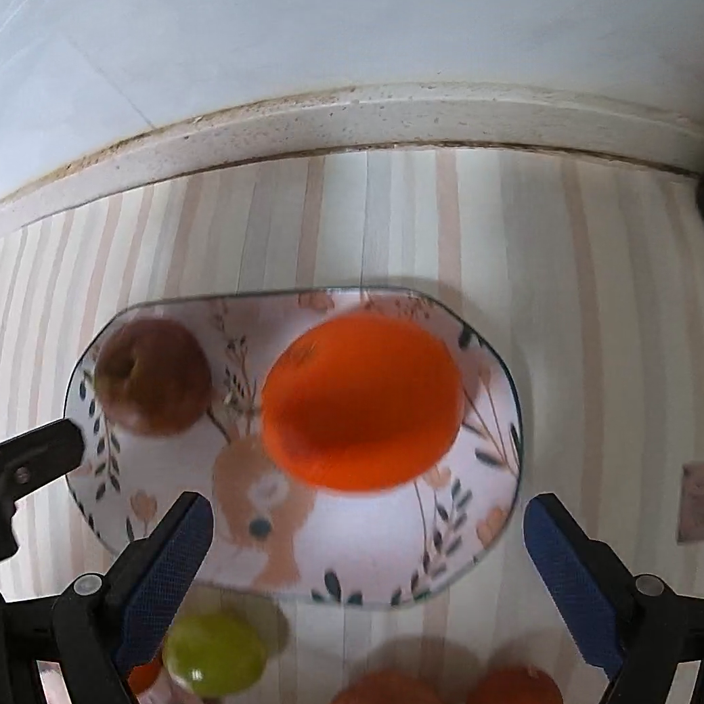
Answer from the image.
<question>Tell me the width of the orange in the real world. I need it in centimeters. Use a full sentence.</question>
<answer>The breadth of the orange is about 7.9cm.</answer>
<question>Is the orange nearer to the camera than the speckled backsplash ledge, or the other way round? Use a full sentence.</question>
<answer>When the speckled backsplash ledge and the orange are compared by distance to the camera, the closer is the orange.</answer>
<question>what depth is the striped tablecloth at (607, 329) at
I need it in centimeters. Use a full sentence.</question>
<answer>From the lens, the striped tablecloth is about 20.9cm away.</answer>
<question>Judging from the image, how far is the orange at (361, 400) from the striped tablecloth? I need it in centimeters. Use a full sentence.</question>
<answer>The orange and the striped tablecloth are 15.6cm apart.</answer>
